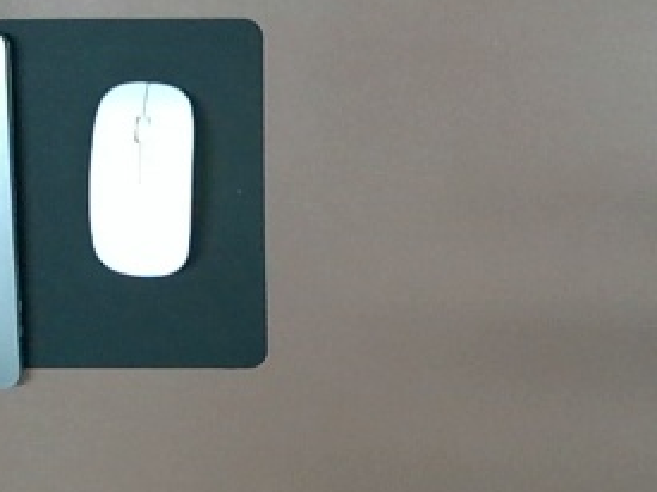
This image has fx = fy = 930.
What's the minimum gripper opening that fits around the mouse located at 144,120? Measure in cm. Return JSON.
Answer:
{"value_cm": 5.9}
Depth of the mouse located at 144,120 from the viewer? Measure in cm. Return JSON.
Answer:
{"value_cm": 53.3}
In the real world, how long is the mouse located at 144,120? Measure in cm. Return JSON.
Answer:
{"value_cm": 11.4}
